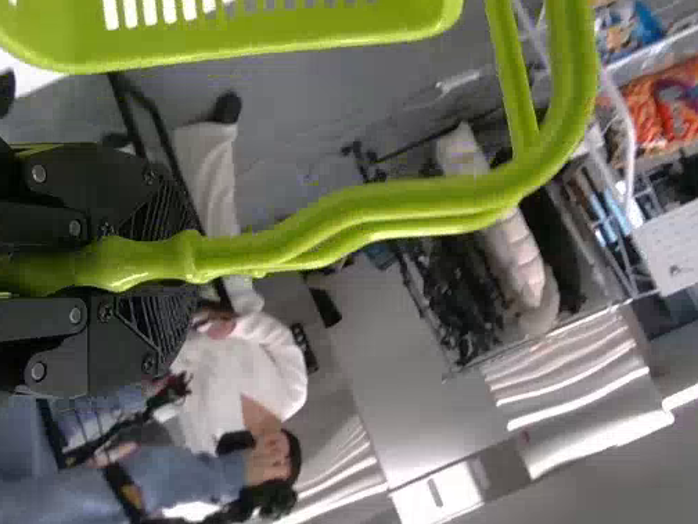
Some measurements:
the spot at pixel (565, 237) depth (meters): 3.10
the spot at pixel (472, 13) vs the spot at pixel (664, 340) nearer: spot at pixel (472, 13)
the spot at pixel (623, 408) camera depth (meters): 3.46
